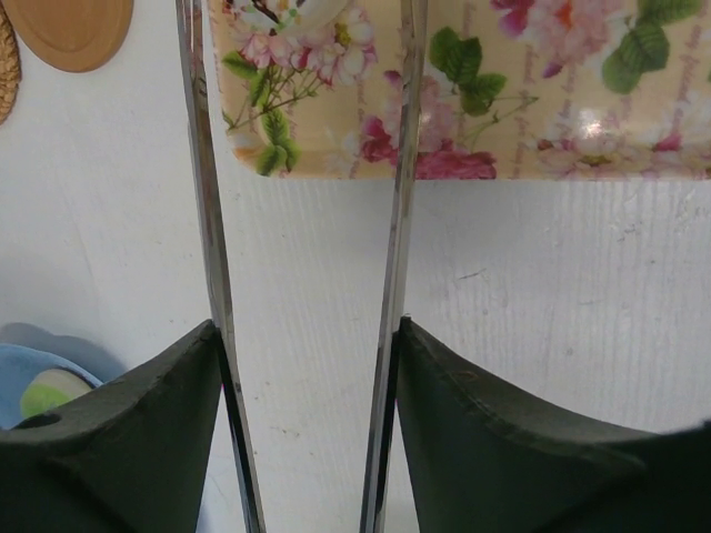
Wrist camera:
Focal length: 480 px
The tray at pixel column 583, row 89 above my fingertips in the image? yes
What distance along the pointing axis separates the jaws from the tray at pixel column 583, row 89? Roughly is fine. 85 millimetres
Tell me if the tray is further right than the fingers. yes
